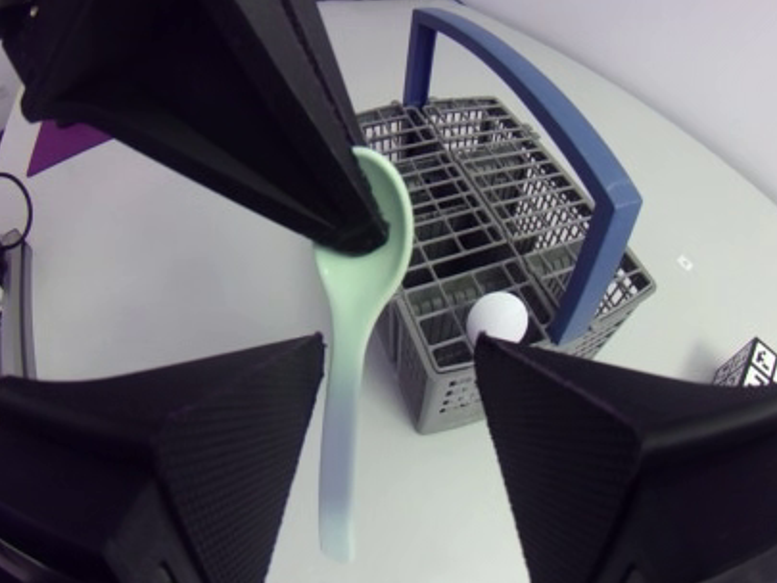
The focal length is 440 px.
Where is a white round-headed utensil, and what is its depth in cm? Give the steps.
Location: (494, 315)
Opposite edges: (466, 321), (527, 314)
Apparent span = sqrt((527 - 466)^2 + (321 - 314)^2) = 61 px
Actual span ≈ 2.7 cm
Distance = focal length * actual span / apparent span = 440 * 2.7 / 61 = 19.5 cm
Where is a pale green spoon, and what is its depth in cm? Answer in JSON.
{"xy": [352, 323], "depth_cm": 10.1}
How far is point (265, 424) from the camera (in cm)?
8.3
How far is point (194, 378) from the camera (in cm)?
7.1
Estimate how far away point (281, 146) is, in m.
0.088
